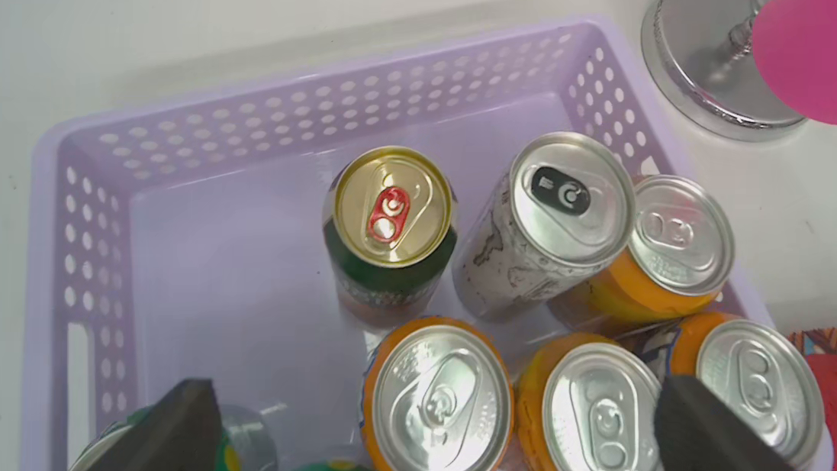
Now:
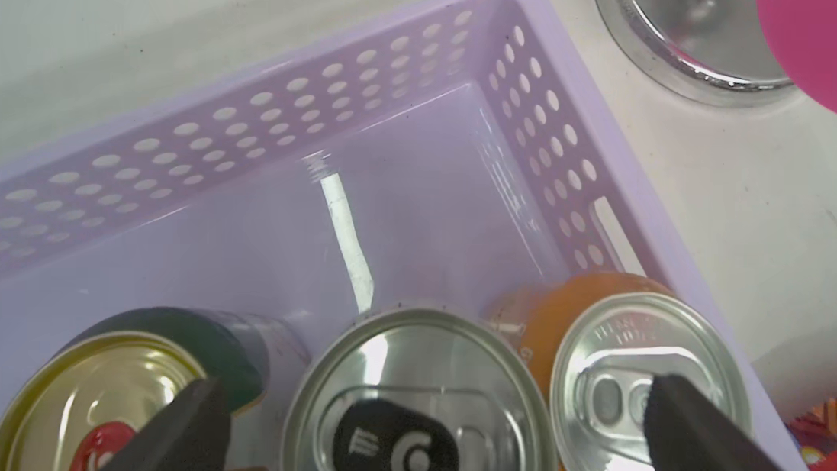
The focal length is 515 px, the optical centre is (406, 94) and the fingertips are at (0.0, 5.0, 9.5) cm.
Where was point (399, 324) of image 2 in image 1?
[559, 142]
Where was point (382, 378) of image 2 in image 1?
[553, 161]
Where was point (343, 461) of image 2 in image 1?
[536, 188]
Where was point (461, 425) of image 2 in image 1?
[591, 186]
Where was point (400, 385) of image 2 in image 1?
[561, 165]
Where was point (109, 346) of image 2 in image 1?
[381, 157]
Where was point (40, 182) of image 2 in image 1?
[285, 96]
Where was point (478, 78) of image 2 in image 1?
[559, 90]
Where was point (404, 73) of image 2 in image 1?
[518, 73]
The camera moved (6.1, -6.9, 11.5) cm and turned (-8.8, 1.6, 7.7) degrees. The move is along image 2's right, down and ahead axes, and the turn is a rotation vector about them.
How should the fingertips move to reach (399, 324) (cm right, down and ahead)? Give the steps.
In image 1: (559, 142)
Lens distortion: small
With the camera's turn undone = (559, 142) rotated by (8.8, -1.6, -7.7) degrees = (543, 43)
Parallax in y = 43 - 324 = -281 px
Pixels from centre = 43 - 94 = -51 px
Depth = (focal length * move down - pixels from centre * move ahead) / parallax = (515 * (-6.9) - (-51) * 11.5) / (-281) = (-3553.5 - (-586.5)) / (-281) = -2967 / (-281) = 10.6 cm
Right of the camera ≈ -0.2 cm
Down from the camera ≈ 4.4 cm
Offset = (right, down, depth) - fingertips = (-0.2, 4.4, 10.6) - (0.0, 5.0, 9.5) = (-0.2, -0.6, 1.1) cm
Is that point where the fingertips would close? maybe
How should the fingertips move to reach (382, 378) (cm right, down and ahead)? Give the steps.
In image 1: (553, 161)
Lens distortion: small
With the camera's turn undone = (553, 161) rotated by (8.8, -1.6, -7.7) degrees = (539, 63)
Parallax in y = 63 - 378 = -315 px
Pixels from centre = 63 - 94 = -31 px
Depth = (focal length * move down - pixels from centre * move ahead) / parallax = (515 * (-6.9) - (-31) * 11.5) / (-315) = (-3553.5 - (-356.5)) / (-315) = -3197 / (-315) = 10.1 cm
Right of the camera ≈ -0.5 cm
Down from the camera ≈ 5.2 cm
Offset = (right, down, depth) - fingertips = (-0.5, 5.2, 10.1) - (0.0, 5.0, 9.5) = (-0.5, 0.2, 0.6) cm
Is that point where the fingertips would close? yes
